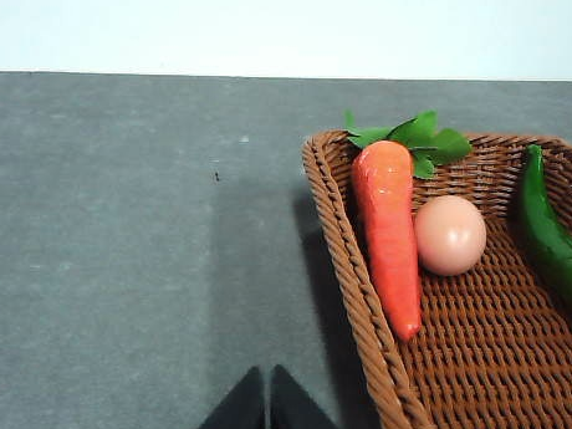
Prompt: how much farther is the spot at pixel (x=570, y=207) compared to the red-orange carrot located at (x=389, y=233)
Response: 6.4 centimeters

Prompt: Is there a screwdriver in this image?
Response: No

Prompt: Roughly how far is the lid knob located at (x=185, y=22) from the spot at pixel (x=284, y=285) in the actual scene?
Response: No lid knob in view

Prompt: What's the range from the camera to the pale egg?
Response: 33.0 centimeters

